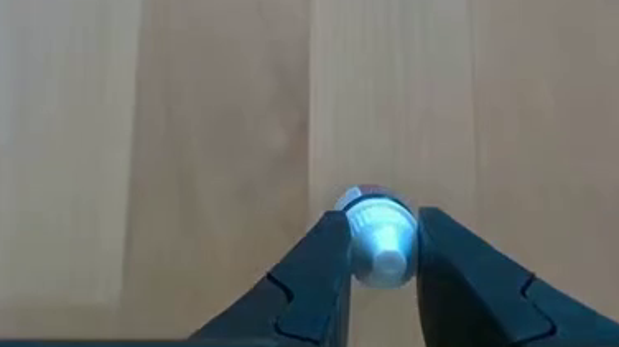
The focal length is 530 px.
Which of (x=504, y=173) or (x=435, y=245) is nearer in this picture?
(x=435, y=245)

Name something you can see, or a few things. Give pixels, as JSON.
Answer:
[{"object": "tiny white-capped food coloring bottle", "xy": [379, 245]}]

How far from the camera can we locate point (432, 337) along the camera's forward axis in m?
0.094

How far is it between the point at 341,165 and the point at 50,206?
0.079 meters

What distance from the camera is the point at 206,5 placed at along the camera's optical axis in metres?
0.152

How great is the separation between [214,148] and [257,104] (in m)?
0.017

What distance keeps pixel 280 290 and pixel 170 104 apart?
0.092 m

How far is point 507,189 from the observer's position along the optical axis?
144 millimetres

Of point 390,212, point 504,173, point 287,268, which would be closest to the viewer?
point 287,268

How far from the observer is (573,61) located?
0.482 feet

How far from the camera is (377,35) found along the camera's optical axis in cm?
15.0

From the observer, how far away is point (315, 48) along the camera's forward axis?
150 mm

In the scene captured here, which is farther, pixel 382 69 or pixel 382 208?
pixel 382 69

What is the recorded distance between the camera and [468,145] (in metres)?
0.145

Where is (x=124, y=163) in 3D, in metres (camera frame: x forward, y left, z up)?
(0.148, 0.050, 0.003)

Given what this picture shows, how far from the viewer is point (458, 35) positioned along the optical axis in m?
0.149

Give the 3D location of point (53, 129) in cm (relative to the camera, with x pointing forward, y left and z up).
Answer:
(15.0, 7.0, 1.2)
